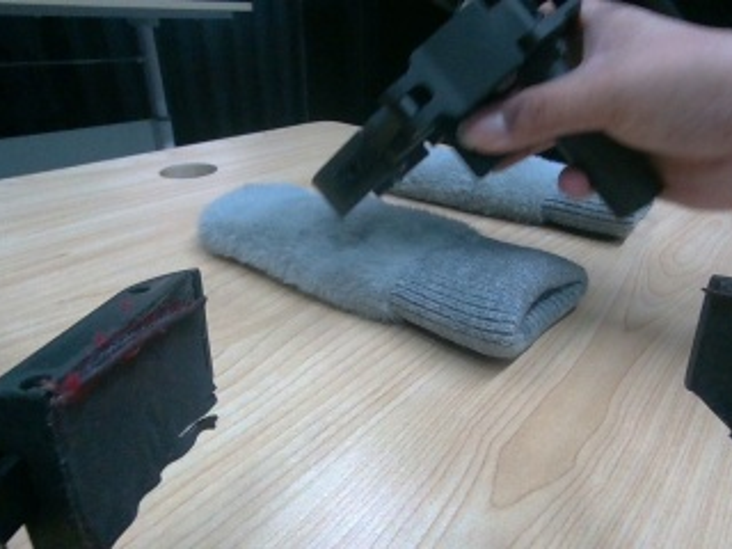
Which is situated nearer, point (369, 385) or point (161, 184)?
point (369, 385)

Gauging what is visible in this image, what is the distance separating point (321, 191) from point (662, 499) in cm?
17.9

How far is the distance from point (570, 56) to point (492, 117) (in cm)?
5.1

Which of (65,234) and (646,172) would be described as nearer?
(646,172)

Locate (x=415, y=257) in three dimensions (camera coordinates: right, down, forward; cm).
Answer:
(2.4, -0.8, 23.9)

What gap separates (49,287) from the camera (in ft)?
0.903

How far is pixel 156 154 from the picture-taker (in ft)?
1.688

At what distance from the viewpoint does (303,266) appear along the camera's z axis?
25.8 centimetres

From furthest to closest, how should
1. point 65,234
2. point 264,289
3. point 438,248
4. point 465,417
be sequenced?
point 65,234
point 264,289
point 438,248
point 465,417

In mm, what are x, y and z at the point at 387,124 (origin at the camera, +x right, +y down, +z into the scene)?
(9, -61, 201)

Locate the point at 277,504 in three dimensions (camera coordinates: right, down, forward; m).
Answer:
(-0.027, 0.070, 0.153)

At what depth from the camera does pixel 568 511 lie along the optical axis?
14.7 centimetres

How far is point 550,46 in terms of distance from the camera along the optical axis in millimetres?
201

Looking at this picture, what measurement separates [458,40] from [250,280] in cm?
16.5

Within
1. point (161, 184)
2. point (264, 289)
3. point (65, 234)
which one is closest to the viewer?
point (264, 289)

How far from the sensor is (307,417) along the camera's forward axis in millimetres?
186

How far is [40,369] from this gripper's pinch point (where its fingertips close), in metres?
0.076

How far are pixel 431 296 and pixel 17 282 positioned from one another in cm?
22.5

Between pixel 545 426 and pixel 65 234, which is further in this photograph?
pixel 65 234

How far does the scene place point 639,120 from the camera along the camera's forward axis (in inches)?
7.20

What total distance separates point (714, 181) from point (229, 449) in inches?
8.37

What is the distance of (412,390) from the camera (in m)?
0.197

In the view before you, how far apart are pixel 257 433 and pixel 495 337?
0.099 meters

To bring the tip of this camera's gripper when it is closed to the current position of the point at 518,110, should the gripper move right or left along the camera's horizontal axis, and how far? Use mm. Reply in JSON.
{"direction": "right", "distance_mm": 44}

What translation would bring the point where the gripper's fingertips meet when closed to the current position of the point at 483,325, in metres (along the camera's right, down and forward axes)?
(0.030, 0.014, 0.089)

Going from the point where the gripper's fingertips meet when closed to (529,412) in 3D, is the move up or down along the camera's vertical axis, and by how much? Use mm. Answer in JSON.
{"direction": "down", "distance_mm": 45}

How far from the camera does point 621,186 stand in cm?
21.1
